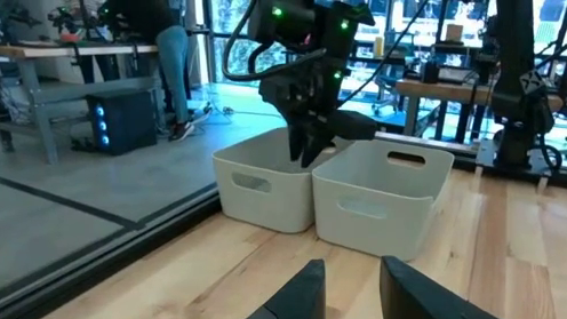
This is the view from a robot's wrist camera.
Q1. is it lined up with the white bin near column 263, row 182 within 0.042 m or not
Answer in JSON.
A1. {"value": false}

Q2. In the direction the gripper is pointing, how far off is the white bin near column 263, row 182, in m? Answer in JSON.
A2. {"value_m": 0.337}

